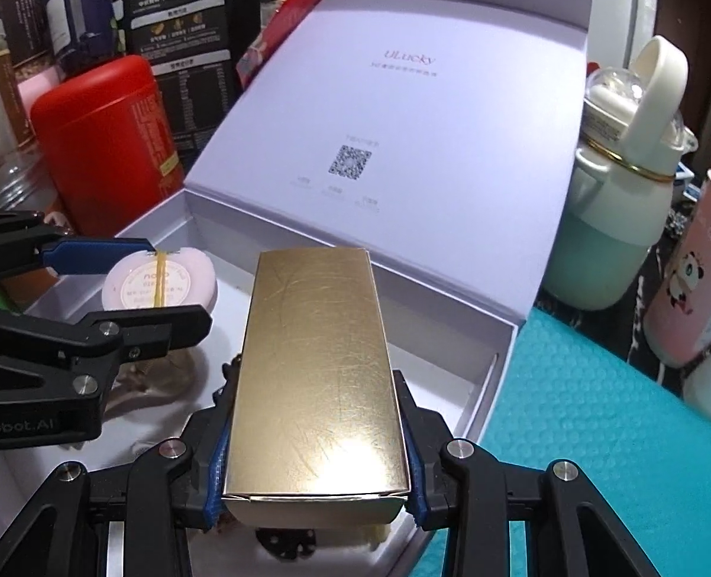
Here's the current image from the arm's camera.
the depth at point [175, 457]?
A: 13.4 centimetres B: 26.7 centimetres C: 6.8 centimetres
C
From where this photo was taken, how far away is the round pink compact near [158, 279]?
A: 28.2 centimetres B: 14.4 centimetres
B
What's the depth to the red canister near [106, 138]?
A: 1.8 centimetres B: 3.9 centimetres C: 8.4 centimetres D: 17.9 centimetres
D
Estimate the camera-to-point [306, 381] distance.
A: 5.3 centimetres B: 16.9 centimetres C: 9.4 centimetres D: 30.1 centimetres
C
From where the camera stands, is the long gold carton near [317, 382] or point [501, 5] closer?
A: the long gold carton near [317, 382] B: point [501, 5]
A
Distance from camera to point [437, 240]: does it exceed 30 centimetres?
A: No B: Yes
A
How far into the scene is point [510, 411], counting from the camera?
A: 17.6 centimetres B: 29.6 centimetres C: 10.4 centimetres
A
